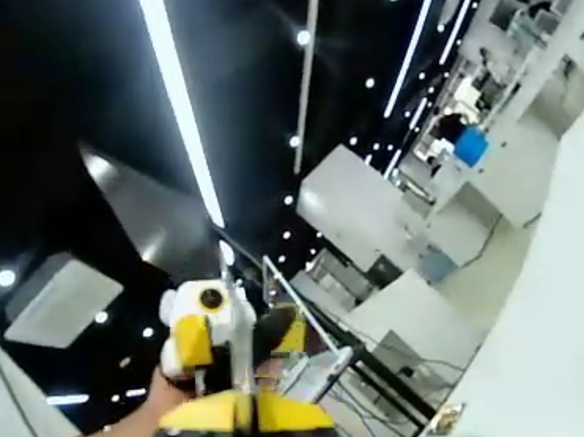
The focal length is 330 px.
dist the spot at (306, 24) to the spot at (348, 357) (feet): 10.6
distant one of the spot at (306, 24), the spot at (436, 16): spot at (436, 16)
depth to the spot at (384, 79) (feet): 16.2
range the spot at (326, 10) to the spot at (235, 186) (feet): 7.6
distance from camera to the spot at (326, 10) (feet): 9.8
